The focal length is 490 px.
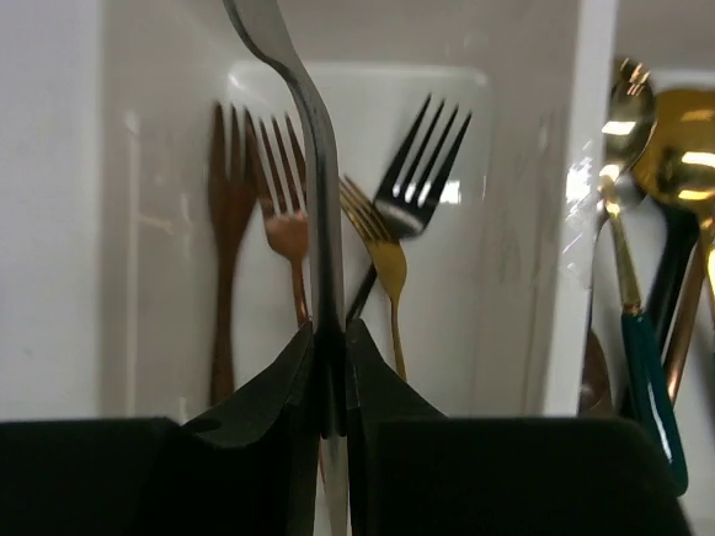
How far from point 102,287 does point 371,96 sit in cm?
13.6

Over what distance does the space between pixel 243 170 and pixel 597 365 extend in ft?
0.566

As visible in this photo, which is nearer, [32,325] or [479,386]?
[479,386]

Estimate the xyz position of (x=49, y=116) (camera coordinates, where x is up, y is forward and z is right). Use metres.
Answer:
(0.074, 0.231, -0.149)

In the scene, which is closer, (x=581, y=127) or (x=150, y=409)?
(x=581, y=127)

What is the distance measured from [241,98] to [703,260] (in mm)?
209

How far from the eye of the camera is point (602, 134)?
4.97 inches

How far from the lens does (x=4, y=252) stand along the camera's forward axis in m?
0.238

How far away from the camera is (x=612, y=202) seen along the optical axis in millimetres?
195

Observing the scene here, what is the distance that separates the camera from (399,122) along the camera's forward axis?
0.215m

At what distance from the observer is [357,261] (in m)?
0.219

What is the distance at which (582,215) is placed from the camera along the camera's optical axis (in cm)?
12.8

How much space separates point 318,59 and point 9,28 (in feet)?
0.501

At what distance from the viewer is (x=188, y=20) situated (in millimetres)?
174

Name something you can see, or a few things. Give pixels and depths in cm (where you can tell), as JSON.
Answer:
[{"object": "white containers", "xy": [577, 215], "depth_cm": 12.8}, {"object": "silver utensil", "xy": [315, 203]}]

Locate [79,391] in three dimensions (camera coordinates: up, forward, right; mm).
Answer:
(-62, 242, -140)

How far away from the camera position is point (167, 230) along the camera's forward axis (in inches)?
6.98
